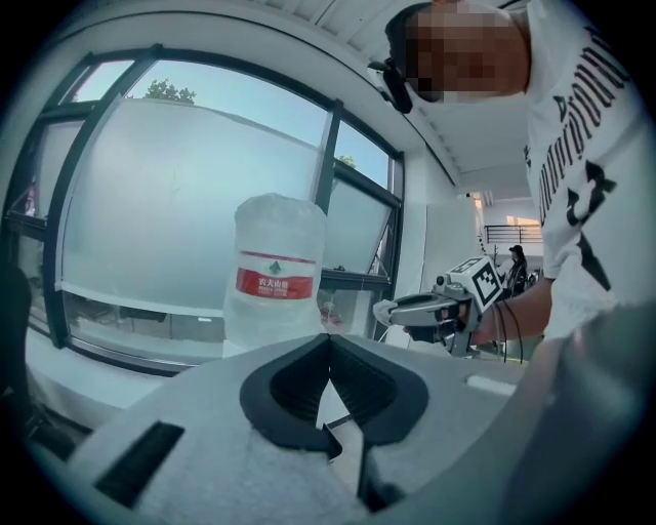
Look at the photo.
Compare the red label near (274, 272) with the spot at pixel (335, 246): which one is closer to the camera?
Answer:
red label near (274, 272)
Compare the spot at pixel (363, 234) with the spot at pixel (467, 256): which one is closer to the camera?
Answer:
spot at pixel (467, 256)
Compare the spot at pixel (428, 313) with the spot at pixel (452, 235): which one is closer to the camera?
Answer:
spot at pixel (428, 313)
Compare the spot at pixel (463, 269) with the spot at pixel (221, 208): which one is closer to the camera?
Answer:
spot at pixel (463, 269)
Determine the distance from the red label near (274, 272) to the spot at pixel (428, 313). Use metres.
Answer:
0.306
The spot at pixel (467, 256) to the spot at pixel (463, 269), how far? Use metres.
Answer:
1.098
